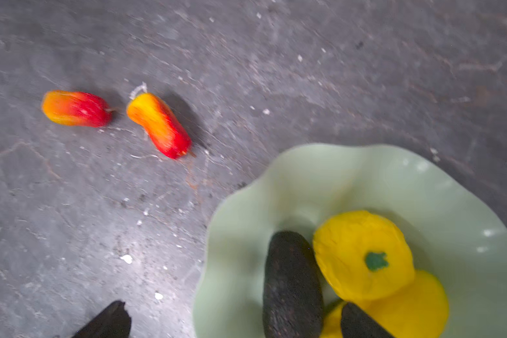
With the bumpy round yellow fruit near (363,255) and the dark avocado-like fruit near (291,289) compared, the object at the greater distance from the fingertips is the bumpy round yellow fruit.
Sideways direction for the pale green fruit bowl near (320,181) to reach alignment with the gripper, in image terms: left.
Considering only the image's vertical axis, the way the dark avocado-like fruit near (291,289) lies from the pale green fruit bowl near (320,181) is down.
